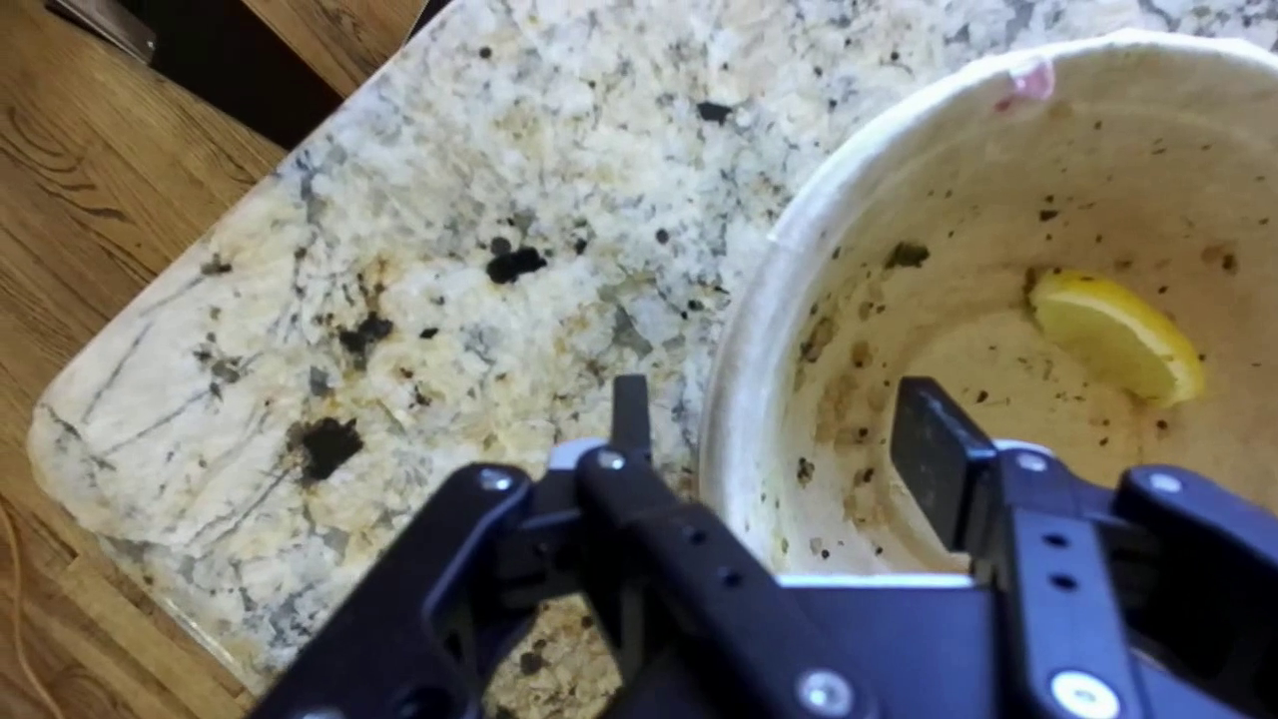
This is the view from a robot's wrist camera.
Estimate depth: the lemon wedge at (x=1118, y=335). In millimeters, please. approximately 211 millimeters
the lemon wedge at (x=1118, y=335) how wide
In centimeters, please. approximately 2.7 centimeters
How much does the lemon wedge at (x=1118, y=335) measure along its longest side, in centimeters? approximately 5.6 centimeters
